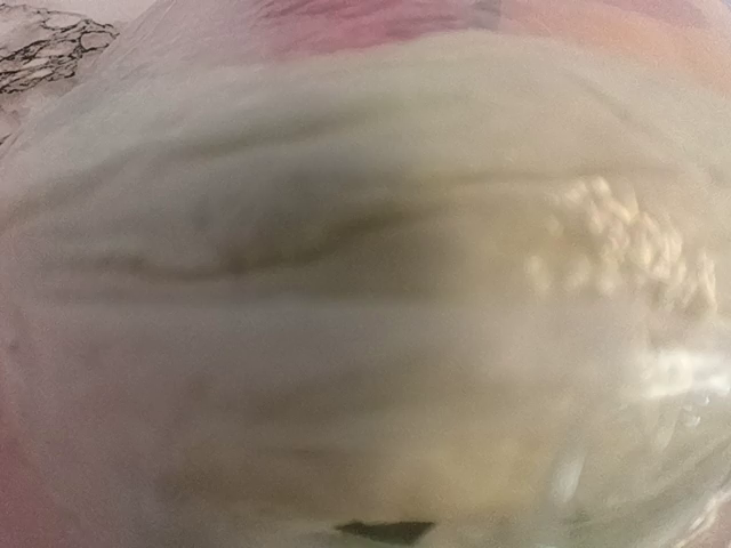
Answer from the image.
range to the surface at <78, 56>	0.090m.
